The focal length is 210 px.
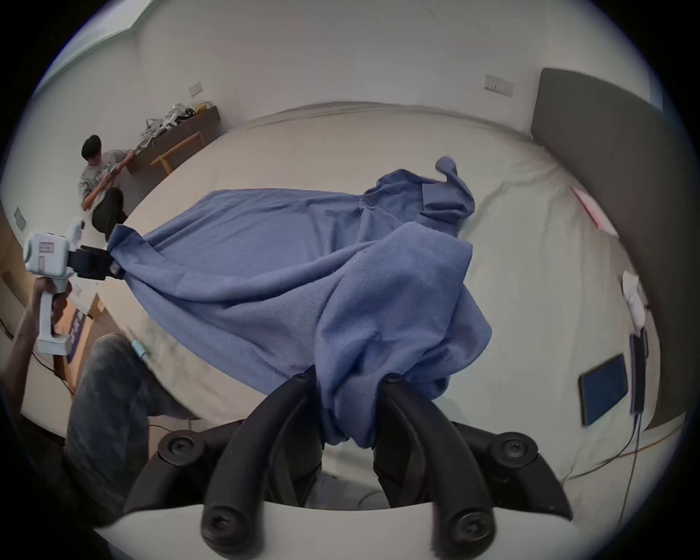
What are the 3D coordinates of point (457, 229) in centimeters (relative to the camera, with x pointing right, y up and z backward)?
(16.1, 7.6, -27.9)

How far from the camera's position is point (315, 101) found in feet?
3.299

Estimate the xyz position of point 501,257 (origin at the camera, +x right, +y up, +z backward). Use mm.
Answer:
(218, 32, -246)

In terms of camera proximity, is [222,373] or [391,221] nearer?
[222,373]

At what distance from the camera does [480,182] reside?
0.360 m

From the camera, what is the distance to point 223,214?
37.2 cm

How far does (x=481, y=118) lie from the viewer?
0.784 m

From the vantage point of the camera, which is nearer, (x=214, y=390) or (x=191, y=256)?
(x=214, y=390)

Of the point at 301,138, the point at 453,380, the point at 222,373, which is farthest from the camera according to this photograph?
the point at 301,138

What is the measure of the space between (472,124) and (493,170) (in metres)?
0.561

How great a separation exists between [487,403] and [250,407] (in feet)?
0.806

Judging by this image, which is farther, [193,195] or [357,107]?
[357,107]

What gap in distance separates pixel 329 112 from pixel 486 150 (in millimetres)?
805

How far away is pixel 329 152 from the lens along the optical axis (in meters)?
0.488

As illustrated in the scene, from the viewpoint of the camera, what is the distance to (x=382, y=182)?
12.69 inches

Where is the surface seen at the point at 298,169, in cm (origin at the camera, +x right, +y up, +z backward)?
(-12.6, 27.0, -44.7)

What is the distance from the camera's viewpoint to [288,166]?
46.7 centimetres

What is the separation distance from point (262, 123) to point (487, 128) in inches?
49.08

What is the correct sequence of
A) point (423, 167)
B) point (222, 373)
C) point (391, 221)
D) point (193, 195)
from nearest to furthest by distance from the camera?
point (222, 373)
point (391, 221)
point (423, 167)
point (193, 195)

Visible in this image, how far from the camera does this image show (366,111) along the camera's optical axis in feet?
2.624

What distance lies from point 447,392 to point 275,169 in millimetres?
579

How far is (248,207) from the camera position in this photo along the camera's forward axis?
1.200 feet

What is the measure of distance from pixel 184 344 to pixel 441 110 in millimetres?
1403
